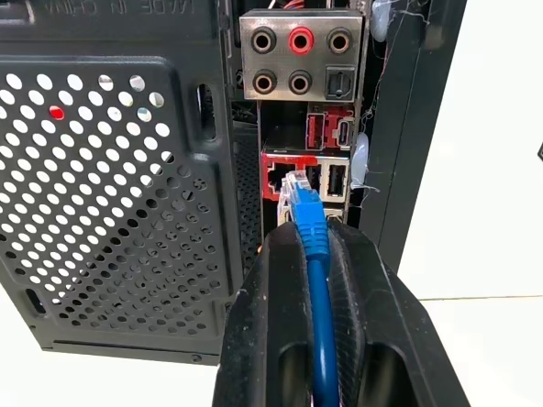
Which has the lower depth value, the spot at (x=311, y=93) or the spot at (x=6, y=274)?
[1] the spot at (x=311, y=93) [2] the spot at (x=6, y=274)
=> 1
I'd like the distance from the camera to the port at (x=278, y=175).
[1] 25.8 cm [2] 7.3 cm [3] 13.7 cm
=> 3
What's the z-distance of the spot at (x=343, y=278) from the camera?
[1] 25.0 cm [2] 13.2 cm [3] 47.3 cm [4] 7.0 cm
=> 4
